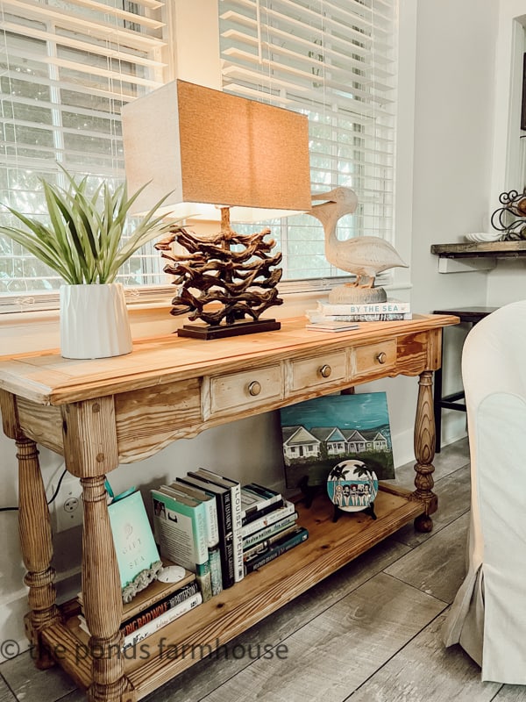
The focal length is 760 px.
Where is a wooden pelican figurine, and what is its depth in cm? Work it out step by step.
Location: (355, 247)
Edge pixels: (319, 194), (376, 275)
Apparent span = √((376 - 319)² + (275 - 194)²) = 99 px
Real span ≈ 28.2 cm
Distance from the camera = focal length × real span / apparent span = 760 × 28.2 / 99 = 216.5 cm
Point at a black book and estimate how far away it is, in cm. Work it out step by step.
Location: (221, 523)
Edge pixels: (193, 473), (233, 583)
Apparent span = √((233 - 193)² + (583 - 473)²) = 117 px
Real span ≈ 28.7 cm
Distance from the camera = focal length × real span / apparent span = 760 × 28.7 / 117 = 186.4 cm
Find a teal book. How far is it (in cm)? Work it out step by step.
Location: (209, 528)
Edge pixels: (190, 485), (222, 589)
Apparent span = √((222 - 190)² + (589 - 485)²) = 109 px
Real span ≈ 26.1 cm
Distance from the camera = focal length × real span / apparent span = 760 × 26.1 / 109 = 182.0 cm
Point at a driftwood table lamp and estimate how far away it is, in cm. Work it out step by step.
Location: (214, 188)
Edge pixels: (200, 86), (240, 333)
Apparent span = √((240 - 200)² + (333 - 86)²) = 250 px
Real span ≈ 59.9 cm
Distance from the camera = focal length × real span / apparent span = 760 × 59.9 / 250 = 182.1 cm
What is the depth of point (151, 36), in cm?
199.4
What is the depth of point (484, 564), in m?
1.636
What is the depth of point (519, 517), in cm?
157.6
